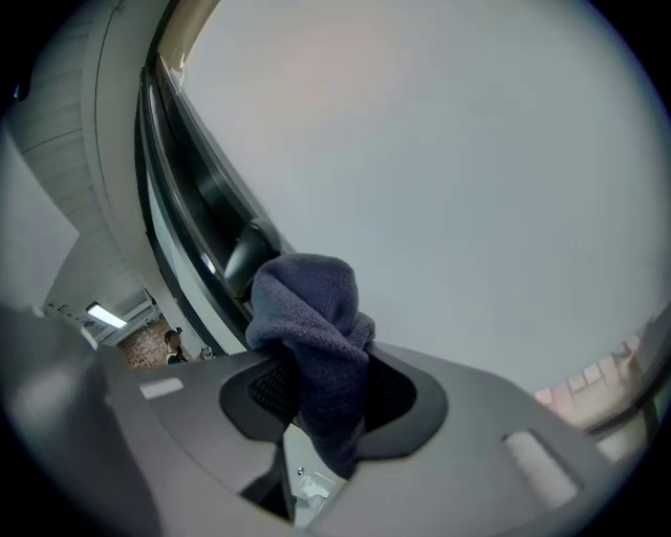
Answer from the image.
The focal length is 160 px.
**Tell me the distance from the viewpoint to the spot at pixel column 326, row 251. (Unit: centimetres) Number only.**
14.9

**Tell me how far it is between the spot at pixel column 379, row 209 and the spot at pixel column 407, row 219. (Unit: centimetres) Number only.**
2.3

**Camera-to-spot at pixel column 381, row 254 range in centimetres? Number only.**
13.3

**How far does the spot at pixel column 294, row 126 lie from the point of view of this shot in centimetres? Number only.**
11.1

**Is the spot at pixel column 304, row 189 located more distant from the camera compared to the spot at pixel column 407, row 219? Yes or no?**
Yes

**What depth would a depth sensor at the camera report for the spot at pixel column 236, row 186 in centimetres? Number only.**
15.3

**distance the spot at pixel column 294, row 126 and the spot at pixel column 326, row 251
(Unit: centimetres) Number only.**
11.9

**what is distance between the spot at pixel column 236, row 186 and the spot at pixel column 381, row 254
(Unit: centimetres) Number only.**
17.5

